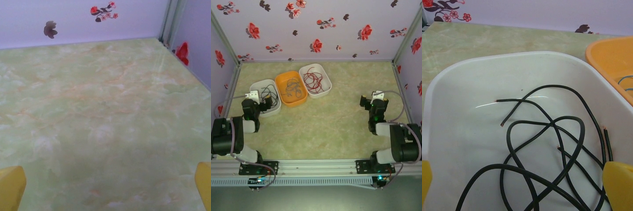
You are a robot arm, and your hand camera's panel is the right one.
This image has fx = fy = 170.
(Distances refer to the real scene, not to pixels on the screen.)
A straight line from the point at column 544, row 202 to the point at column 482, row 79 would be 5.1 inches long.
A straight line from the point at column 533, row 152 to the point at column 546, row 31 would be 11.6 inches long.
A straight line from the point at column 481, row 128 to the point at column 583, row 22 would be 14.5 inches long.
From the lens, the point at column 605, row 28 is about 16.9 inches away.
